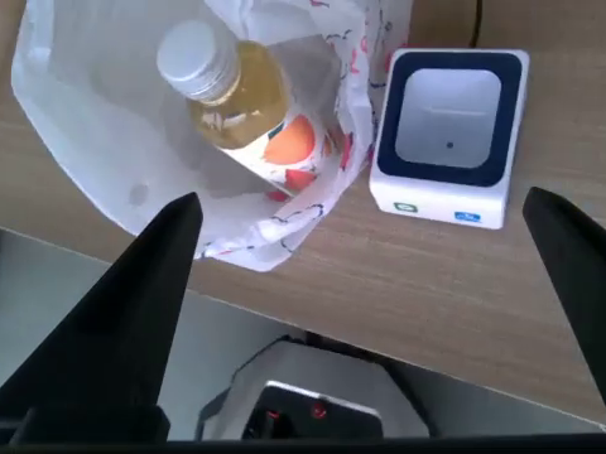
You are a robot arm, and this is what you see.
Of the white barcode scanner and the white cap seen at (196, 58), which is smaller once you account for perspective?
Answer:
the white cap
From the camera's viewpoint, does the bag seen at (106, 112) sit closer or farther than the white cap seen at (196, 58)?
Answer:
farther
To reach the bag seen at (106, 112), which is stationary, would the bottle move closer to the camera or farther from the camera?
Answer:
farther
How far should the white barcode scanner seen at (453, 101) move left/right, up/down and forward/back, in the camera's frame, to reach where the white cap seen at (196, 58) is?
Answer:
0.155 m left / 0.001 m up / 0.071 m back
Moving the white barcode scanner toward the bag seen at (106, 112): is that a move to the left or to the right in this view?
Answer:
left
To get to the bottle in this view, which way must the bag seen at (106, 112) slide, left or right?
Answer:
right
